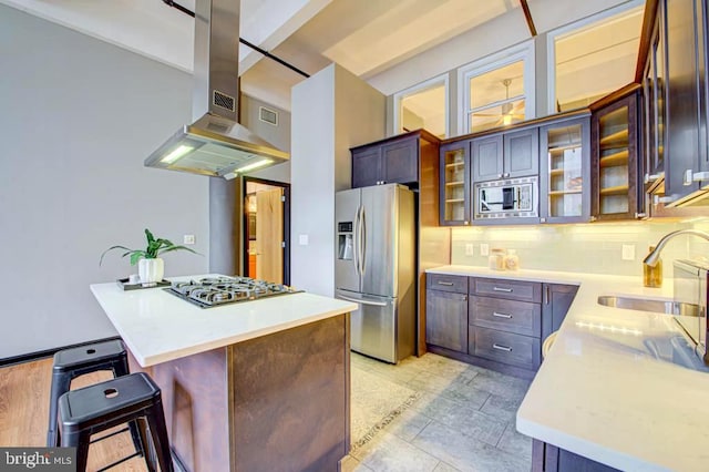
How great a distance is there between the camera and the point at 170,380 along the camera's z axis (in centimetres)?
157

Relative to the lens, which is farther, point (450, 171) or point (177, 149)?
point (450, 171)

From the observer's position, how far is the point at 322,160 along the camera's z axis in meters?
3.57

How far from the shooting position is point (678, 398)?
26.5 inches

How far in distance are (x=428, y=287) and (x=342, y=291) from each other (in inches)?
36.8

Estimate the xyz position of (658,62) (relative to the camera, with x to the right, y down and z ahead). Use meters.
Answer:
(1.34, -0.76, 1.31)

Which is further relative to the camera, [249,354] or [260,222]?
[260,222]

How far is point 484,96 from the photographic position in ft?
13.0

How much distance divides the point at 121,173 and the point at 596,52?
5.70m

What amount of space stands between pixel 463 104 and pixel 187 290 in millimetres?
3494

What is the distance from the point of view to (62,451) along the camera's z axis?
1.09 m

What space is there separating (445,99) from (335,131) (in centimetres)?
148

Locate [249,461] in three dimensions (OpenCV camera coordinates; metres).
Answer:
(-0.42, 0.91, 1.20)

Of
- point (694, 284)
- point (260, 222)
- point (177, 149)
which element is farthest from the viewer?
point (260, 222)

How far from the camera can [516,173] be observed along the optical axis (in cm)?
287

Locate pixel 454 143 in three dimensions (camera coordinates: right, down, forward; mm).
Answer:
(1104, -1019, 3268)

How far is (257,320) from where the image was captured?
4.22ft

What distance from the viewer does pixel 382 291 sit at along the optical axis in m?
2.99

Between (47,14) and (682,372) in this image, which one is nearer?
(682,372)

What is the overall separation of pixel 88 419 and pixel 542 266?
11.6 feet

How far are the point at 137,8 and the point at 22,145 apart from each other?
1921 millimetres

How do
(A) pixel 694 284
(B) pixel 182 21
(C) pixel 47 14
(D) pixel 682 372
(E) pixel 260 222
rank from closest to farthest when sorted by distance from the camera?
(D) pixel 682 372 < (A) pixel 694 284 < (C) pixel 47 14 < (B) pixel 182 21 < (E) pixel 260 222

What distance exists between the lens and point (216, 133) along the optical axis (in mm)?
1711
